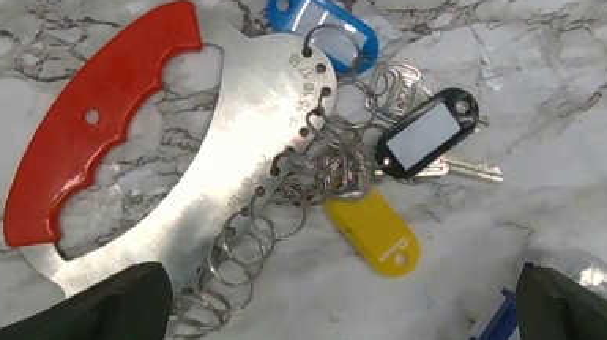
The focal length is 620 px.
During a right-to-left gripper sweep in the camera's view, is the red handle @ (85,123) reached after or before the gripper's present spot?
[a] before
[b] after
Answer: [b] after
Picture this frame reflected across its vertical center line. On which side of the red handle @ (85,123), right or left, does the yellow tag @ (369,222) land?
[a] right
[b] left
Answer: [b] left
